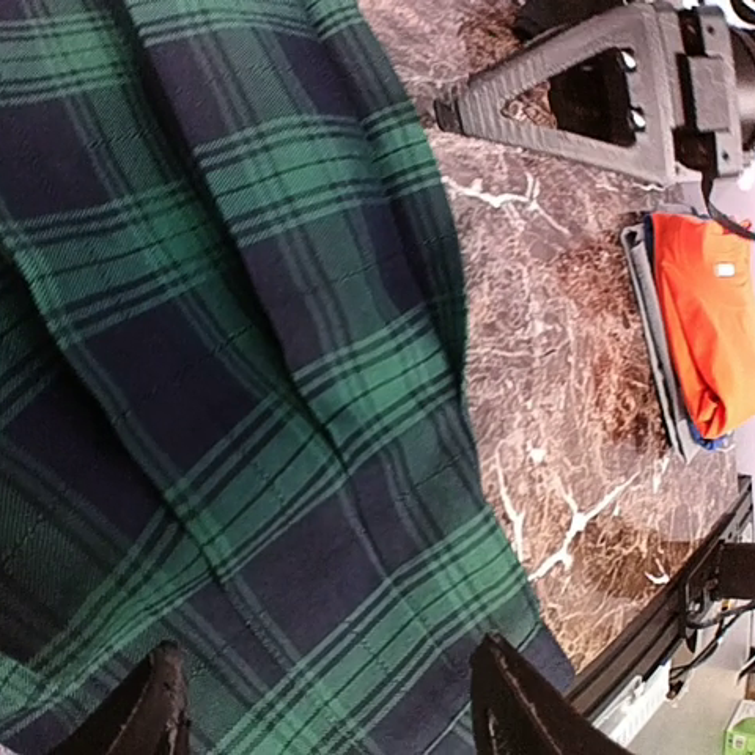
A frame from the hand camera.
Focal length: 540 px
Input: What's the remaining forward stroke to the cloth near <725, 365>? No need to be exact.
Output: 11 inches.
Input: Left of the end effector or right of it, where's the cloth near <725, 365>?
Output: Right.
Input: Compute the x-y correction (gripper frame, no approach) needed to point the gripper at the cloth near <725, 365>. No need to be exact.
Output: 13 inches to the right; 2 inches down.
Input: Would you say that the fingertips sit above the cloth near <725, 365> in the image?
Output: No.
